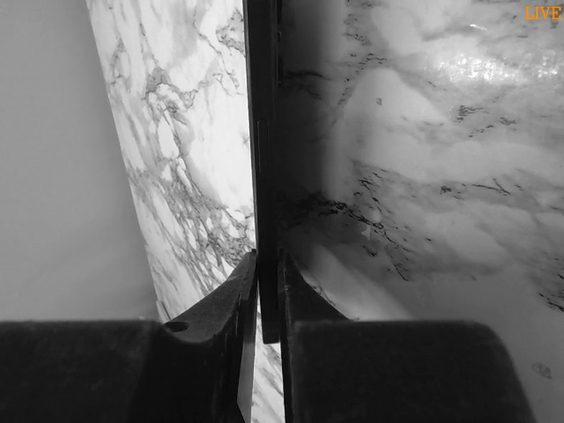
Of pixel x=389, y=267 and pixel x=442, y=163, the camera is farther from pixel x=389, y=267.
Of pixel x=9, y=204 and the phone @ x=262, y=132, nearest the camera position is the phone @ x=262, y=132.
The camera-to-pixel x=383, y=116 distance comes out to 11.1 cm.
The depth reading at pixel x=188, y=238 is 35.6 cm.
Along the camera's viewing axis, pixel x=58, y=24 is 49.1 cm out.
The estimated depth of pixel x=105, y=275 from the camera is 65.3 cm.
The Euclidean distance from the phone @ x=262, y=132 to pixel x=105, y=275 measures 64.7 cm.
